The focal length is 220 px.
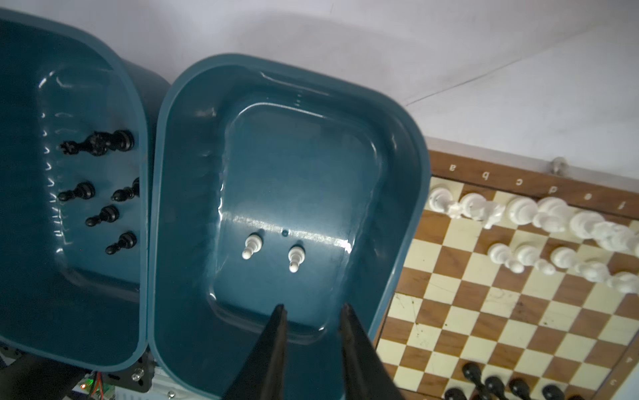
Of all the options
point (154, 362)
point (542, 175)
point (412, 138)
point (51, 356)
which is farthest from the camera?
point (154, 362)

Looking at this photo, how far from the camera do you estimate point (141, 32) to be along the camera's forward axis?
0.603ft

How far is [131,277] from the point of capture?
0.799 ft

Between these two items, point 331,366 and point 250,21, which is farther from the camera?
point 331,366

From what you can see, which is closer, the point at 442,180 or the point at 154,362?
the point at 442,180

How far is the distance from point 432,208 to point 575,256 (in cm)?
11.6

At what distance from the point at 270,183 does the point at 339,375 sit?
6.38 inches

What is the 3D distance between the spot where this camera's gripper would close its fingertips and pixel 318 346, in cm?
16.4

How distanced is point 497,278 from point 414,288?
0.068 meters

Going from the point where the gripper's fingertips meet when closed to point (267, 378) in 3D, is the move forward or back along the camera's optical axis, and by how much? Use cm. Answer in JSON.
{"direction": "back", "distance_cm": 3.5}

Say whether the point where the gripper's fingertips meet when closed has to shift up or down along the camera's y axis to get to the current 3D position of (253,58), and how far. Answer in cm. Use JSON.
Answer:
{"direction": "up", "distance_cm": 11.6}

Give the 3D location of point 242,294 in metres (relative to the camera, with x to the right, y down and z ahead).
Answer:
(-0.073, 0.103, 0.234)

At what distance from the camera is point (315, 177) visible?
197mm

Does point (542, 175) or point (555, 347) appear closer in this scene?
point (542, 175)

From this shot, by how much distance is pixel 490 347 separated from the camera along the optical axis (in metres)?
0.206

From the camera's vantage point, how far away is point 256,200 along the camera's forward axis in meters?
0.207

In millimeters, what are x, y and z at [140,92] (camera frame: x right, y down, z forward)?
(-101, -54, 131)

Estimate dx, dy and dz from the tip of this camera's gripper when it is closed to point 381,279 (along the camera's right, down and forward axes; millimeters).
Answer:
(49, 7, 58)

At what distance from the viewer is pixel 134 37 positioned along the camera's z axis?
18.5 centimetres

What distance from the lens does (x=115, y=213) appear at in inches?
8.70

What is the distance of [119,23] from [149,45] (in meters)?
0.028

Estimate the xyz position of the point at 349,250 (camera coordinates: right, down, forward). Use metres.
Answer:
(0.035, 0.054, 0.210)

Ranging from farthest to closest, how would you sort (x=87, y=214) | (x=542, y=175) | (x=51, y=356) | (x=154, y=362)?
(x=154, y=362) → (x=87, y=214) → (x=51, y=356) → (x=542, y=175)

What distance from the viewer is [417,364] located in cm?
21.9

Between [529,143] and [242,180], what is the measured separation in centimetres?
23.8

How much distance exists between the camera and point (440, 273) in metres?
0.194

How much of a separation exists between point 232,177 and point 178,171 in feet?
0.176
